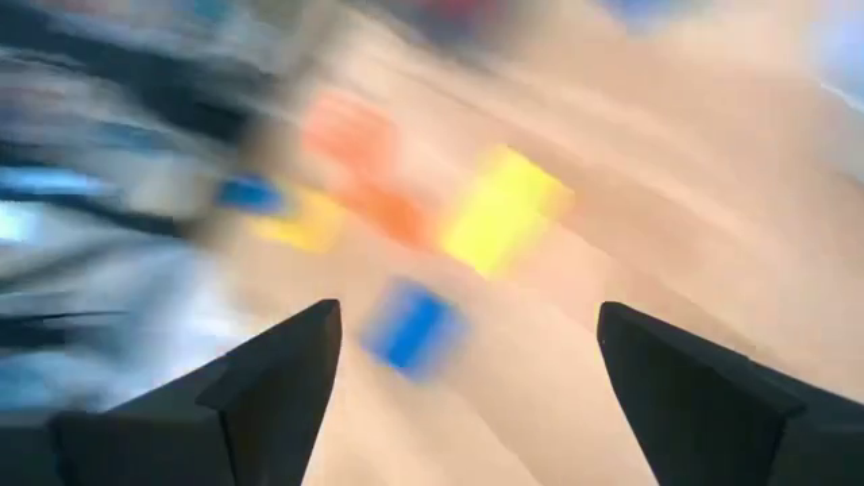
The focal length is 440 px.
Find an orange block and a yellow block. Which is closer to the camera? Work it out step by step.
Orange block: at (348, 130), depth ≈ 45.3 cm
Yellow block: at (517, 196), depth ≈ 32.2 cm
Comparison: 32.2 < 45.3
Answer: yellow block
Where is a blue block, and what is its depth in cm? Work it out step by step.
Location: (419, 328)
Endpoints: (392, 367), (436, 296)
Size in the image = √((436 − 392)² + (367 − 296)²) = 84 px
Actual size ≈ 6.8 cm
Distance from the camera = focal length × actual size ÷ size in the image = 440 × 6.8 ÷ 84 = 35.6 cm
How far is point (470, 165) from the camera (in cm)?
35.4
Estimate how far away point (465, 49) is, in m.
0.39
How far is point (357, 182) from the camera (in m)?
0.43
